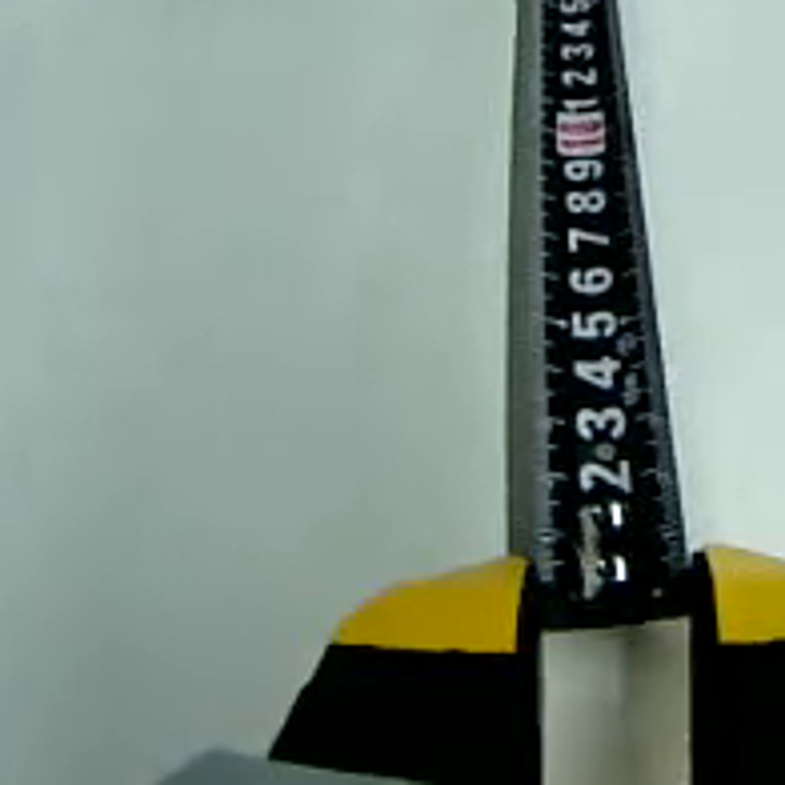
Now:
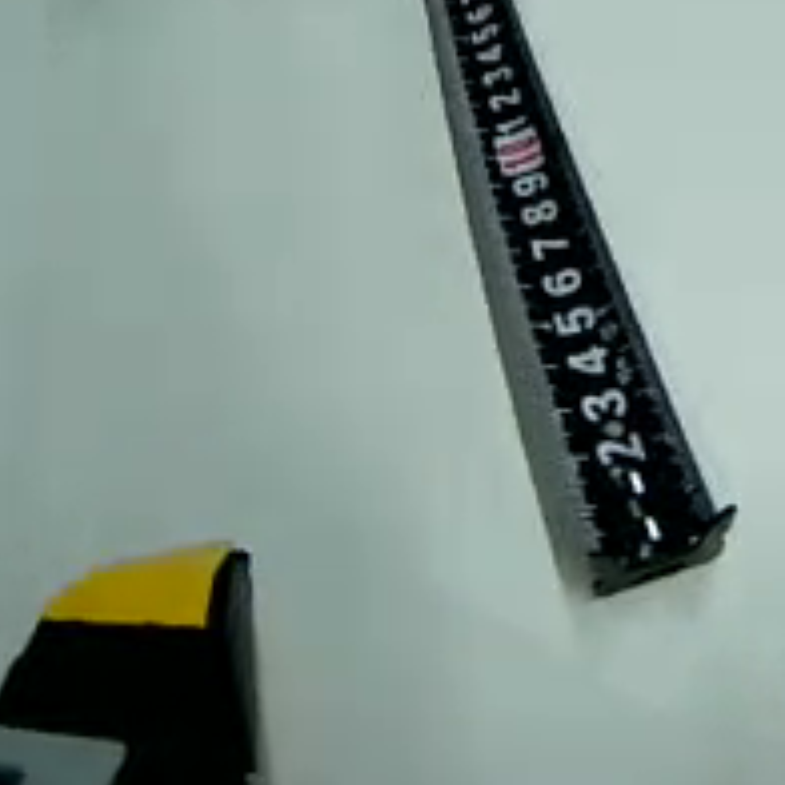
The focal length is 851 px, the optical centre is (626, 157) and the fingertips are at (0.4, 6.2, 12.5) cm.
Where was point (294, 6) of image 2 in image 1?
out of view
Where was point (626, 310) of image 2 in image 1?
[651, 326]
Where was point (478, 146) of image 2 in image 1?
[539, 117]
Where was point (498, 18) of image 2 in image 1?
out of view
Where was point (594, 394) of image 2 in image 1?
[594, 409]
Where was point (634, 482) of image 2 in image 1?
[612, 514]
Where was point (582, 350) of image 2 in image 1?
[593, 358]
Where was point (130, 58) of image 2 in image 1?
out of view
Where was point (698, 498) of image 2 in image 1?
[674, 546]
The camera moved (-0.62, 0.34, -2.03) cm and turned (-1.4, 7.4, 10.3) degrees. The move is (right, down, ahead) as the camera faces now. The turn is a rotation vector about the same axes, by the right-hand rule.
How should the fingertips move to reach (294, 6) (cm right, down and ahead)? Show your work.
In image 1: out of view, so can't triangulate
Estimated depth ≈ 25.8 cm
Right of the camera ≈ -10.8 cm
Down from the camera ≈ -4.9 cm
Offset = (right, down, depth) - fingertips = (-10.8, -4.9, 25.8) - (0.4, 6.2, 12.5) = (-11.2, -11.1, 13.3) cm
Is that point where the fingertips would close? no
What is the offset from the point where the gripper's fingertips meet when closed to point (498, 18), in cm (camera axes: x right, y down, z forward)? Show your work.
In image 1: out of view, so can't triangulate
Estimated depth ≈ 23.5 cm
Right of the camera = (x - centre x) · depth / focal length = (498 - 626) · 23.5 / 851 = -3.5 cm
Down from the camera = (y - centre y) · depth / focal length = (18 - 157) · 23.5 / 851 = -3.8 cm
Offset = (right, down, depth) - fingertips = (-3.5, -3.8, 23.5) - (0.4, 6.2, 12.5) = (-3.9, -10.0, 11.0) cm
Is that point where the fingertips would close? no
